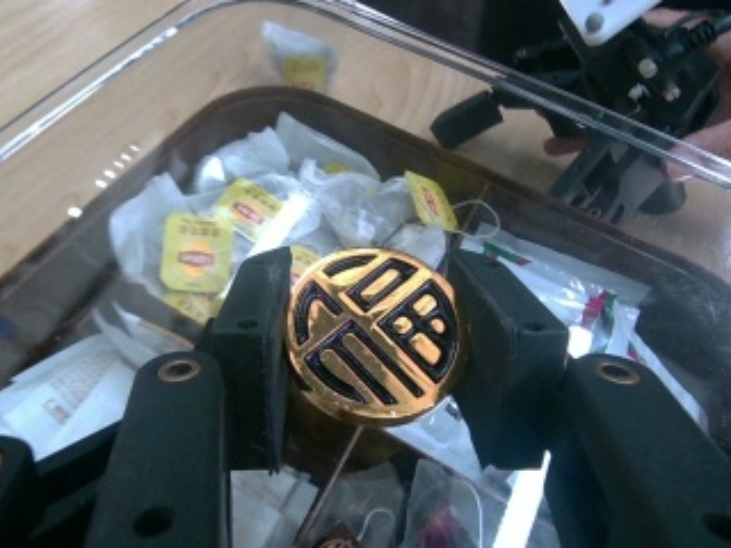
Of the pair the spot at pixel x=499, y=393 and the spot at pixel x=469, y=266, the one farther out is the spot at pixel x=469, y=266.
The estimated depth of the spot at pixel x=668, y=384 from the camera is 20.2cm.
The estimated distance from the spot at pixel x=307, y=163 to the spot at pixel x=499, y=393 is 19.0cm.
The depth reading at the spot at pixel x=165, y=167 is 20.2cm.
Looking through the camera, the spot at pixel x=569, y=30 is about 24.2cm away.
